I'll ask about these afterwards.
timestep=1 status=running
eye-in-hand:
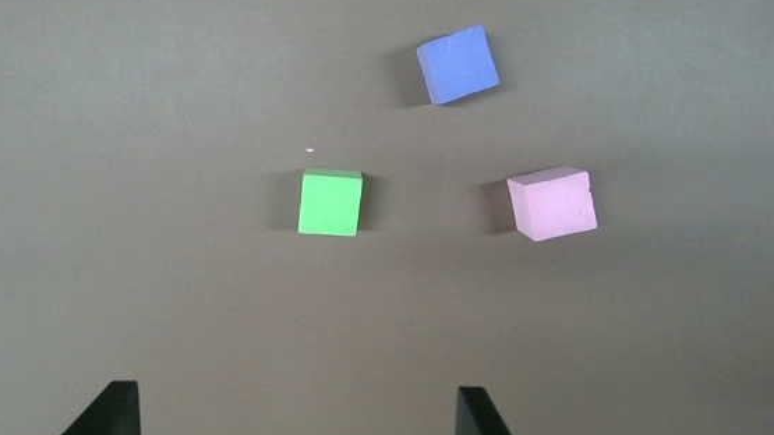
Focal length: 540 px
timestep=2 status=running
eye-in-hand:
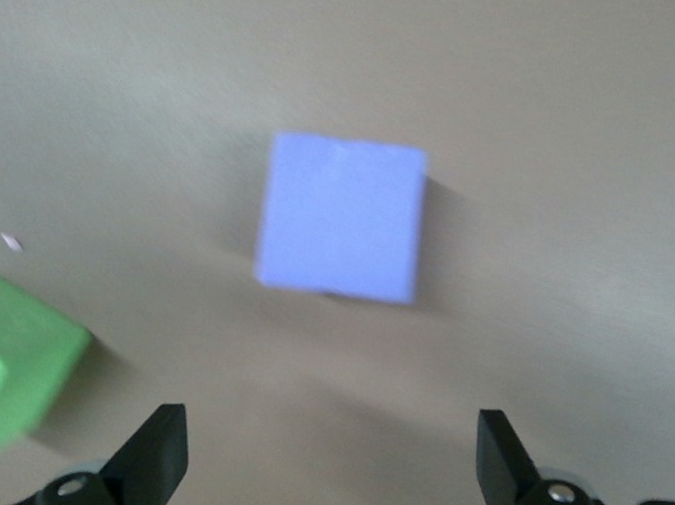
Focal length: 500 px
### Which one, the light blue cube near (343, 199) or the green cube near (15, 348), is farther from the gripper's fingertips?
The green cube

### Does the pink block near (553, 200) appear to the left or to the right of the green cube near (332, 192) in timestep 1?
Right

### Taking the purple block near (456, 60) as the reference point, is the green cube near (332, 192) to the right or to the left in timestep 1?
Left

